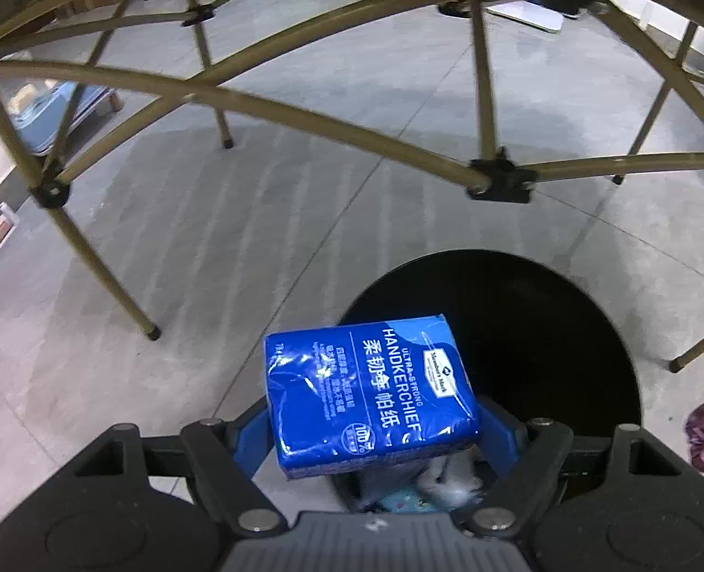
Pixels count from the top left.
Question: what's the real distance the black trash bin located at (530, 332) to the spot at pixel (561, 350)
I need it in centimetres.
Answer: 3.2cm

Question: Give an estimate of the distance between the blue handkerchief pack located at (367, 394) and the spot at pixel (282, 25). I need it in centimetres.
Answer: 139.8cm

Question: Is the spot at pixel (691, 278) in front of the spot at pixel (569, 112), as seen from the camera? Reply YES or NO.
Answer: YES

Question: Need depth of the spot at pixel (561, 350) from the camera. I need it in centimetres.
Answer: 29.5cm

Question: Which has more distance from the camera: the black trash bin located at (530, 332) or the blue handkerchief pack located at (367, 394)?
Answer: The black trash bin

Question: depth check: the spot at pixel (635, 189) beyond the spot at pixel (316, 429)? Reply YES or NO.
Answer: YES

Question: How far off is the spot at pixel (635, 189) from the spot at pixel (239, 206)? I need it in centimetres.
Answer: 81.7cm

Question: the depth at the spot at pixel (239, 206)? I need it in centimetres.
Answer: 68.0cm

